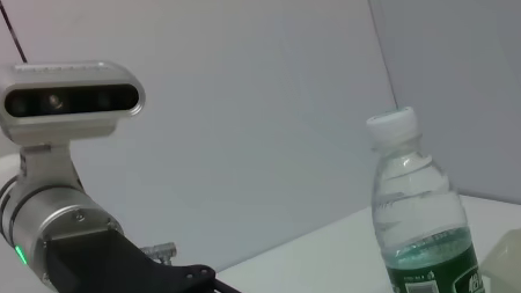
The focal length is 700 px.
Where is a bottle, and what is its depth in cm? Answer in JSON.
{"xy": [432, 263], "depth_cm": 44.9}
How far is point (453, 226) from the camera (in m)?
0.449
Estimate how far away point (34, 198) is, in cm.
42.5
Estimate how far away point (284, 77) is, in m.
0.858
